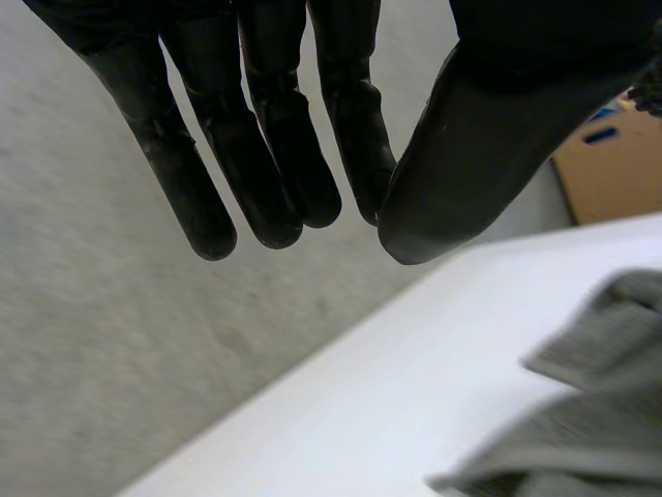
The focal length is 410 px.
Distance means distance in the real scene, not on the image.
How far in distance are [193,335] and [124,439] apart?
16.8 centimetres

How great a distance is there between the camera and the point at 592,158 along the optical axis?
4.217ft

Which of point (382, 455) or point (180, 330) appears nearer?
point (382, 455)

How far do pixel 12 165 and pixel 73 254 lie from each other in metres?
0.14

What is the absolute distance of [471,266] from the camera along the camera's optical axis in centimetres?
95.8

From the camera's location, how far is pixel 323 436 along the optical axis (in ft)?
1.76

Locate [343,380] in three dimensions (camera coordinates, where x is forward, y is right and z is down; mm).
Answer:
(662, 19, 210)

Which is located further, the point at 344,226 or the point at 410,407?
the point at 344,226

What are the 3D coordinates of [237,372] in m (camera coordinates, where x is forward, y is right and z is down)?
(0.667, -0.156, 0.198)

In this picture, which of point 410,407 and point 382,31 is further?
point 382,31

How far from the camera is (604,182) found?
1.28 m

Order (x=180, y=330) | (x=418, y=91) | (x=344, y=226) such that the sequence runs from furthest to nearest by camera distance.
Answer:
(x=418, y=91) → (x=344, y=226) → (x=180, y=330)

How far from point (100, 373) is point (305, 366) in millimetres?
327

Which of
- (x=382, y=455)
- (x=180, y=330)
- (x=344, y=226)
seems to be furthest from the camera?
(x=344, y=226)

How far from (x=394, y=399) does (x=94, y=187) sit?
0.53 metres

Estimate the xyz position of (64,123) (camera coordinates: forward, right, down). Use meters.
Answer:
(0.582, -0.387, -0.185)

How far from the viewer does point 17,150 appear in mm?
547

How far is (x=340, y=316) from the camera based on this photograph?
2.589 feet

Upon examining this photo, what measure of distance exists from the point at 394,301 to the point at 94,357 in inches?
22.15

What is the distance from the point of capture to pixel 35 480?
1.679 ft

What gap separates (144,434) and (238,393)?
0.15 meters

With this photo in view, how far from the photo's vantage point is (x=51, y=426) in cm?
52.7

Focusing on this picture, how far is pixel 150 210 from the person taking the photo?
63.0 cm
